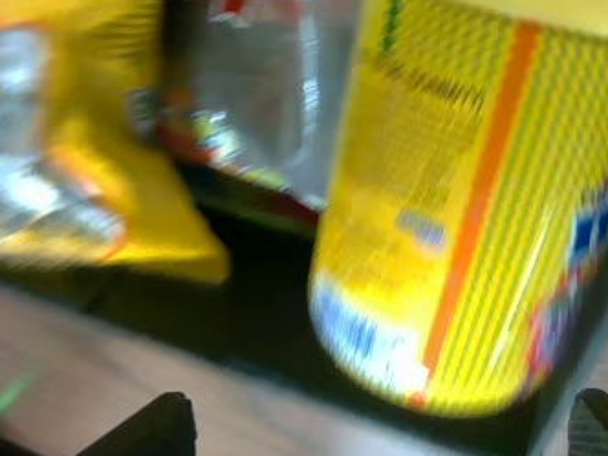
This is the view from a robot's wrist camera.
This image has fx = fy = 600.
Comparing pixel x=240, y=347 and pixel x=456, y=165, the smaller distance from the camera belongs to pixel x=456, y=165.
In the real scene, pixel x=456, y=165 and pixel x=240, y=347 are separated by 8.4 cm, point to point.
Of pixel x=68, y=149 and pixel x=332, y=24, the one nearer the lens is pixel x=332, y=24.
